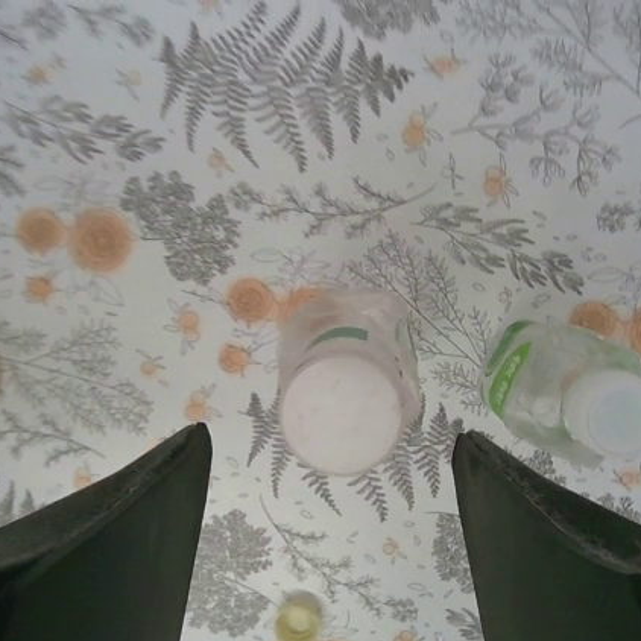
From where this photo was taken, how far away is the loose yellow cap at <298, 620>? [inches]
Approximately 15.9 in

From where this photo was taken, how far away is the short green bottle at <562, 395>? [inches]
Approximately 9.5 in

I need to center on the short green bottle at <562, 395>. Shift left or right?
Right

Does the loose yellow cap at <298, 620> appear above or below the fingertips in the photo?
Below

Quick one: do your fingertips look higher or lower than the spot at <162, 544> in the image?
Higher

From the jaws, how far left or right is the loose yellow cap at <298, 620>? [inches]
1.0 in left

